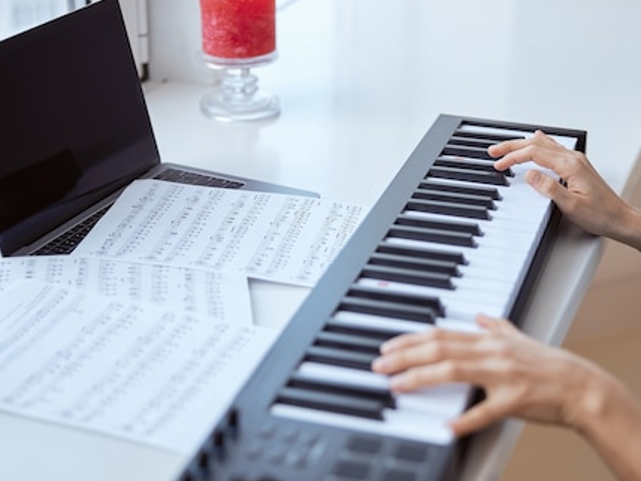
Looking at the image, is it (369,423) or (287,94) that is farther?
(287,94)

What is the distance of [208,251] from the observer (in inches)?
47.0

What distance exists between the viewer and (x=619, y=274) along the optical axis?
263 centimetres

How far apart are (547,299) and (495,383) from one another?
24cm

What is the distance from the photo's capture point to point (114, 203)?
1.28 m

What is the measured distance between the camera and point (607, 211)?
1243 millimetres

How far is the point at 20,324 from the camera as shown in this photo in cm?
105

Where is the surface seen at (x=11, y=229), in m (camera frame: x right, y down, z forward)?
(-0.28, -0.01, 1.17)

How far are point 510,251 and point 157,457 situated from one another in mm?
375

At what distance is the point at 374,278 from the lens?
3.44 feet

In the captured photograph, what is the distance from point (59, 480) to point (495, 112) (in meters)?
0.85

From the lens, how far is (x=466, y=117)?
1.47 meters

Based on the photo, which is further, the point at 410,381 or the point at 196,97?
the point at 196,97

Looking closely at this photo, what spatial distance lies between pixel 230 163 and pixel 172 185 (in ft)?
0.41

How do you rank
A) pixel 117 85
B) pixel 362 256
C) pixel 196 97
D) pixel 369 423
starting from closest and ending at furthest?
pixel 369 423, pixel 362 256, pixel 117 85, pixel 196 97

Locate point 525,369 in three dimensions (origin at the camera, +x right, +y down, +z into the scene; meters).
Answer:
(0.14, 0.09, 0.90)

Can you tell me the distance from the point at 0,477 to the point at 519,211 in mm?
542

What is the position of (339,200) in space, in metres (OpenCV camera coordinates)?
(0.02, -0.04, 1.33)

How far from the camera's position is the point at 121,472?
0.90 m

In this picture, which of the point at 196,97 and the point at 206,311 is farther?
the point at 196,97

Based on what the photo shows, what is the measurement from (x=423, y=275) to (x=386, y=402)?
20cm

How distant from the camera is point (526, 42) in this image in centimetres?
184

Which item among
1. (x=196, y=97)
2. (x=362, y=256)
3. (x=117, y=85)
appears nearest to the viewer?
(x=362, y=256)
